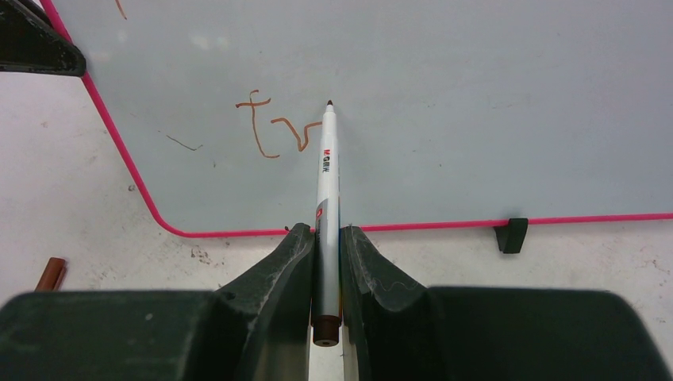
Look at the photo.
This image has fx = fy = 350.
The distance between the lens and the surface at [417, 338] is 3.6 centimeters.
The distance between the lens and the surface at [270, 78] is 19.9 centimeters.
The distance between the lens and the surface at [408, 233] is 28.8 centimeters.
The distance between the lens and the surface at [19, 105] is 37.1 centimeters.
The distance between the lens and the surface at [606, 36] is 18.0 centimeters.
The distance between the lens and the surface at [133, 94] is 20.5 centimeters.
